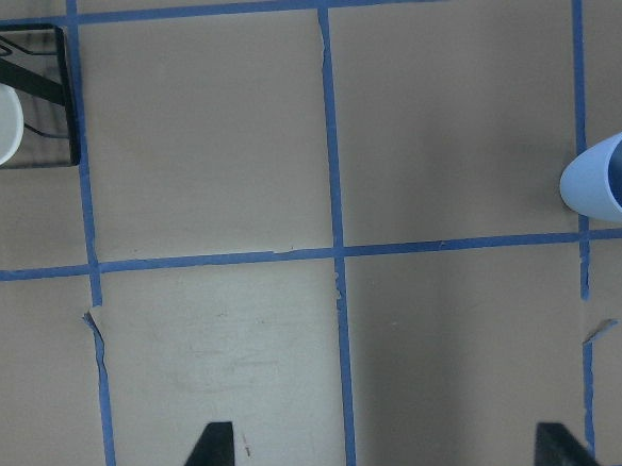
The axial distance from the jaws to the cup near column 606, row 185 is 23.0 cm.
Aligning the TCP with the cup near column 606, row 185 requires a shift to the right.
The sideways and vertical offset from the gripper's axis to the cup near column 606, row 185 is 18.8 cm to the right and 8.7 cm up.
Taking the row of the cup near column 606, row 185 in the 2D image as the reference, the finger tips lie below it.
